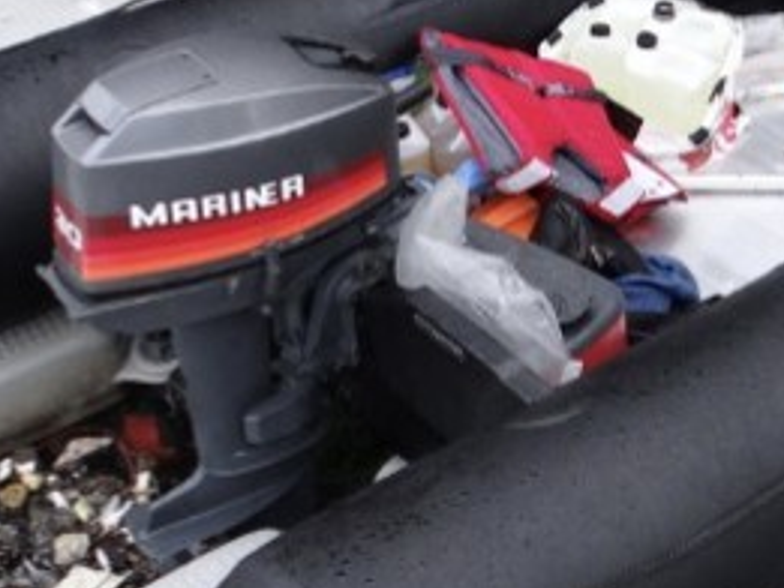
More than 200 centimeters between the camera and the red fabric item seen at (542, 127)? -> Yes
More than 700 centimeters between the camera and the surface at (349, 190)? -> No
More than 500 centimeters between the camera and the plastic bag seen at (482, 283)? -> No
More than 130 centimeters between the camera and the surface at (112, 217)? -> Yes
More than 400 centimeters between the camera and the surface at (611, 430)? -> No
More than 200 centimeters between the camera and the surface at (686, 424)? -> Yes
